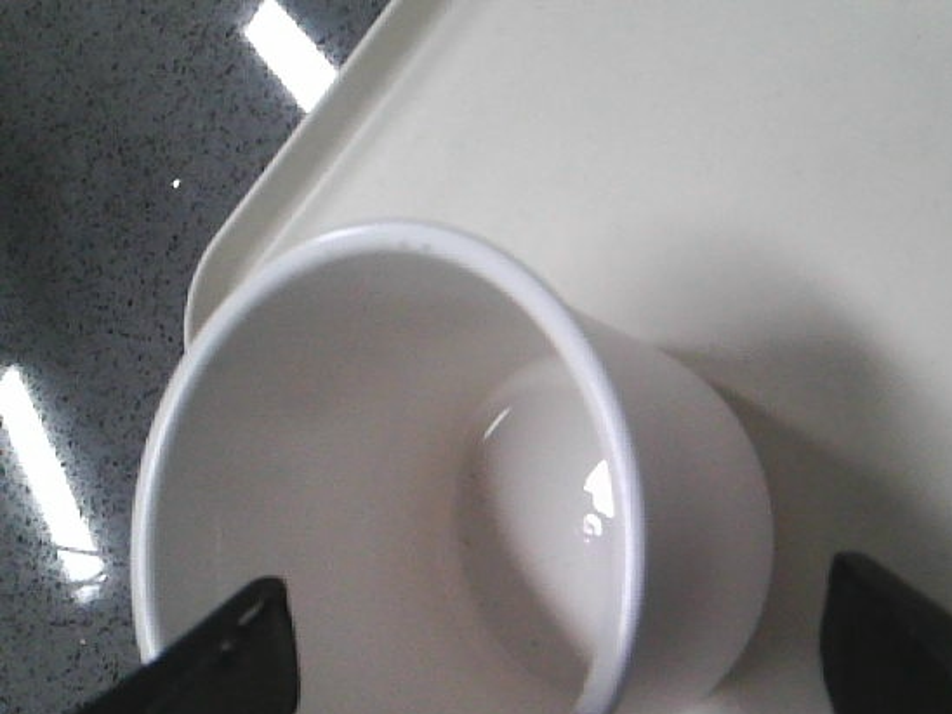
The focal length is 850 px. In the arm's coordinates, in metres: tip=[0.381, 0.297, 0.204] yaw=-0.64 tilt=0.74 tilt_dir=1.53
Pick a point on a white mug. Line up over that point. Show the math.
White mug: at (508, 508)
Spot straight below the gripper: (731, 617)
Gap right in the image ~ -0.056 m
Gap up in the image ~ 0.026 m
Image right, in the arm's axes = (cos(yaw), sin(yaw)) = (cos(-0.64), sin(-0.64)) = (0.802, -0.597)
Image up, in the arm's axes = (-sin(yaw), cos(yaw)) = (0.597, 0.802)
Move = gap right * image right + gap up * image up = -0.056 * (0.802, -0.597) + 0.026 * (0.597, 0.802) = (-0.029, 0.054) m
Goal = tip + move = (0.381, 0.297) + (-0.029, 0.054) = (0.352, 0.351) m
Distance to move = sqrt((-0.029)**2 + 0.054**2) = 0.061 m
Lined up to begin with (within 0.02 m)? 0.061 >= 0.02, so no
